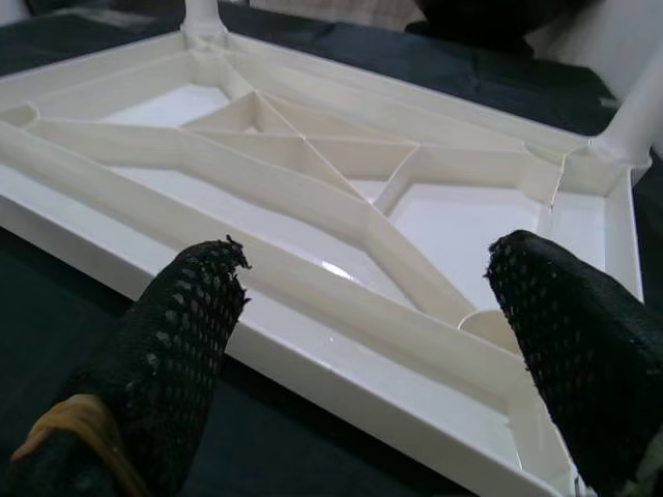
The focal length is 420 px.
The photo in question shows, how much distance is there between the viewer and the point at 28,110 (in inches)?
11.14

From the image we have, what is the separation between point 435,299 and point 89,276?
0.175 m

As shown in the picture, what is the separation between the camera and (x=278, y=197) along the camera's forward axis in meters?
0.256

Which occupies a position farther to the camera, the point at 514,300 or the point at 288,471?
the point at 288,471

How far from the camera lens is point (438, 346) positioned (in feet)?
0.568

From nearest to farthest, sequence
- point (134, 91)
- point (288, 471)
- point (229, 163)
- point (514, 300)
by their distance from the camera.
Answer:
point (514, 300) → point (288, 471) → point (229, 163) → point (134, 91)

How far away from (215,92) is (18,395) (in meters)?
0.307

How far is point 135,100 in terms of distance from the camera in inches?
14.15

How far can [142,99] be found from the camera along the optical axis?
365 mm

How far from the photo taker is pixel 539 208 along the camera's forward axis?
0.995 ft

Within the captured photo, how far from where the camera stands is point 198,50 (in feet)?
1.368

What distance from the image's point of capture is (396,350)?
18.3cm

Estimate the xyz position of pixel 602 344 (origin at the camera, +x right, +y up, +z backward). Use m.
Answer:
(0.041, -0.015, -0.064)

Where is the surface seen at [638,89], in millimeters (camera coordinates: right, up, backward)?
(218, 111, -302)

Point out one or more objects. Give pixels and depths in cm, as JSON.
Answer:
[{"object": "ribbed underside", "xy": [311, 166], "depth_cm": 27.7}]

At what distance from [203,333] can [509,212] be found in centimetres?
26.3

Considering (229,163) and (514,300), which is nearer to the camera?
(514,300)

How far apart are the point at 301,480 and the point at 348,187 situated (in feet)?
0.497
